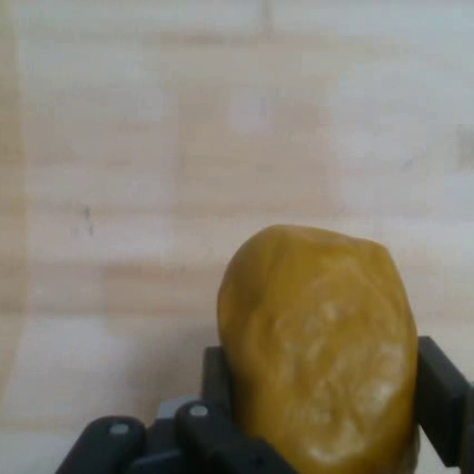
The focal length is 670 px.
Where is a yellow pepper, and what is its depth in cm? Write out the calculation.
Pixel: (318, 326)
Edges: (227, 354), (416, 352)
Span in the image = √((416 - 227)² + (354 - 352)²) = 189 px
Physical span ≈ 4.5 cm
Depth = focal length · physical span / span in the image = 670 · 4.5 / 189 = 16.0 cm
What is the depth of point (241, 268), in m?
0.179
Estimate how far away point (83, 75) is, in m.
0.332
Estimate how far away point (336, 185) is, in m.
0.312
